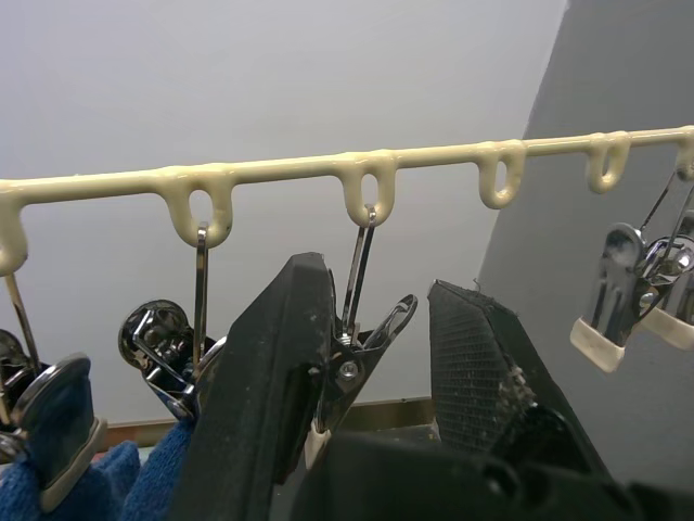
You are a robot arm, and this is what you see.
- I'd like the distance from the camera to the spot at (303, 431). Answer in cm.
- The spot at (303, 431) sits about 6.6 centimeters away.
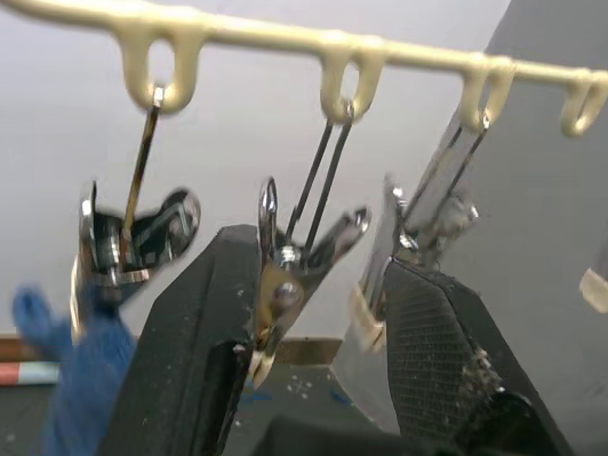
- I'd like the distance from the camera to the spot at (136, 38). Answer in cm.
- The spot at (136, 38) sits about 11.7 centimeters away.
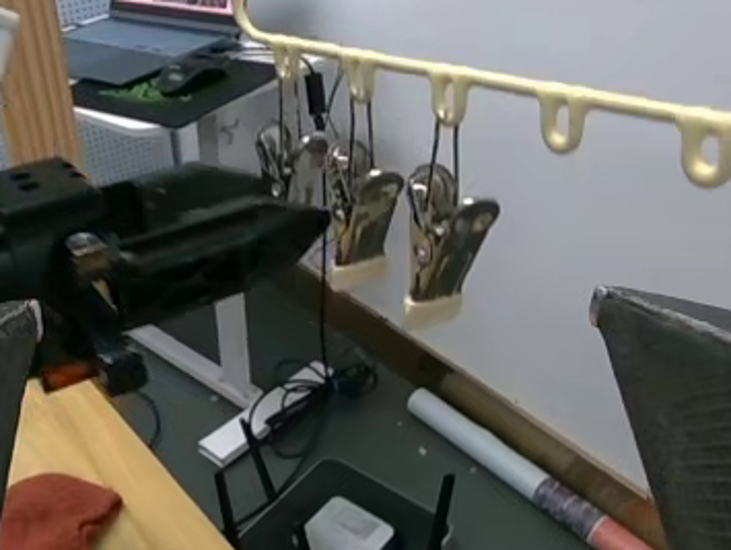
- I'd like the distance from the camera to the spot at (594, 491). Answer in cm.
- The spot at (594, 491) sits about 119.7 centimeters away.
